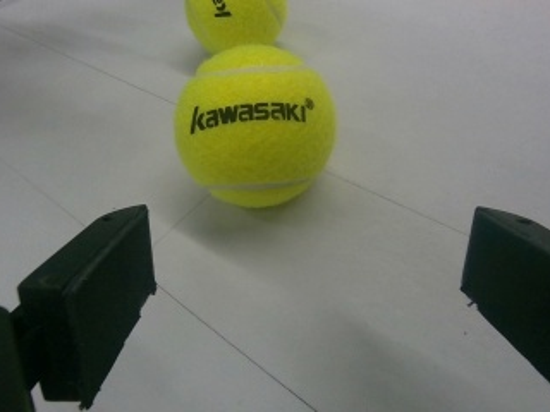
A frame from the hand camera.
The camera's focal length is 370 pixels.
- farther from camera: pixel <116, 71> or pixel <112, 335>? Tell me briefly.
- I think pixel <116, 71>.
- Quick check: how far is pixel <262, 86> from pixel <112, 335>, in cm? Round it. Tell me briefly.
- roughly 9 cm
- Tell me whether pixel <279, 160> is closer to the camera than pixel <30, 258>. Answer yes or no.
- yes
